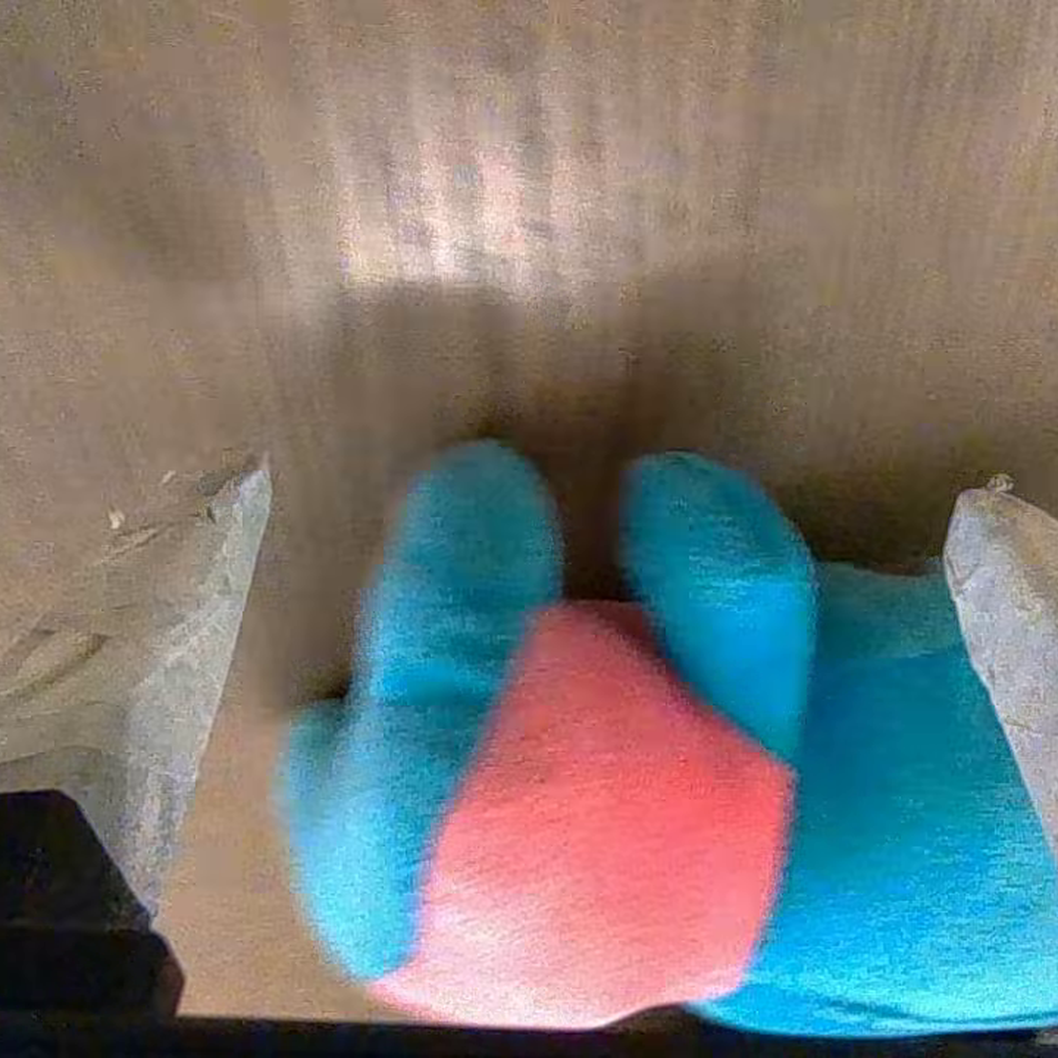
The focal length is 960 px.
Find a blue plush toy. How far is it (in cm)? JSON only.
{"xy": [672, 803], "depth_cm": 14.1}
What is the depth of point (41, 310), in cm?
13.0
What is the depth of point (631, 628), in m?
0.15
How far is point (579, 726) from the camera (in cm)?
14.1
